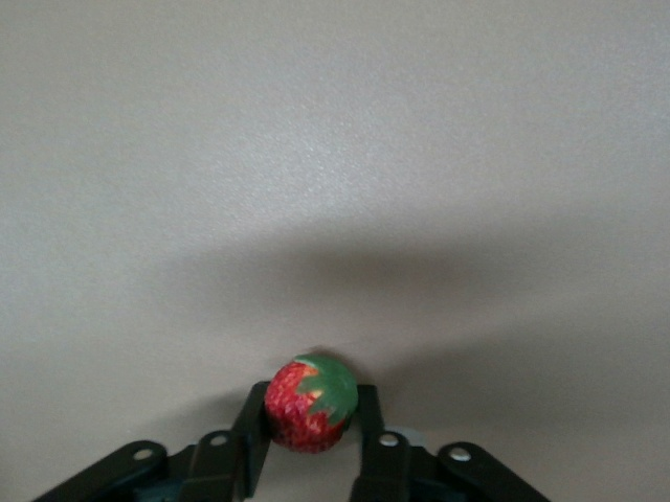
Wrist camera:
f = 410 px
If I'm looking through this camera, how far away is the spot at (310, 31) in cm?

~14.5cm

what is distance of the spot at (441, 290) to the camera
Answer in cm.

~15.1cm

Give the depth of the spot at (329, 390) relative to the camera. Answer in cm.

~13.6cm

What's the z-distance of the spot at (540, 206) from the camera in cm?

~14.7cm

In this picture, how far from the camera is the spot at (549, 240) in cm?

~14.8cm

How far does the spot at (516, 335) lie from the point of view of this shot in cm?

~15.1cm

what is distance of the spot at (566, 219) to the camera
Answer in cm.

~14.7cm

